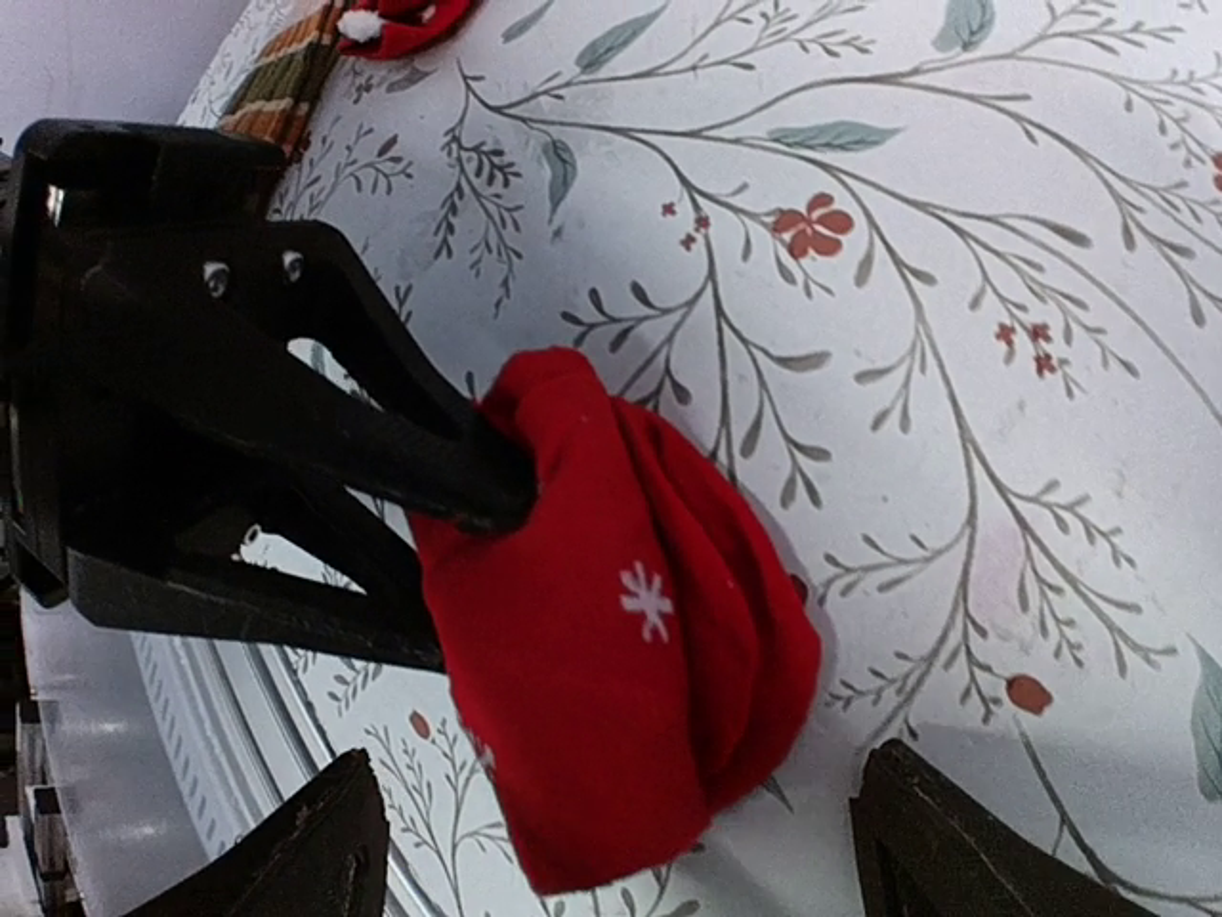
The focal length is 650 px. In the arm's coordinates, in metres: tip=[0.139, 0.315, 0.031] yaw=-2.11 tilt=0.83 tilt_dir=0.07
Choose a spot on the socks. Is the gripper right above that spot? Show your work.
Socks: at (631, 631)
Spot straight below the gripper: (623, 787)
Offset right in the picture ≈ 0.007 m
Offset up in the picture ≈ 0.025 m
Picture right, in the arm's axes = (cos(yaw), sin(yaw)) = (cos(-2.11), sin(-2.11)) = (-0.513, -0.858)
Picture up, in the arm's axes = (-sin(yaw), cos(yaw)) = (0.858, -0.513)
Move = offset right · picture right + offset up · picture up = 0.007 · (-0.513, -0.858) + 0.025 · (0.858, -0.513) = (0.018, -0.019) m
Goal = tip + move = (0.139, 0.315) + (0.018, -0.019) = (0.157, 0.296) m
Distance to move = √(0.018² + (-0.019)²) = 0.026 m
Lined up (within 0.02 m)? 0.026 ≥ 0.02, so no
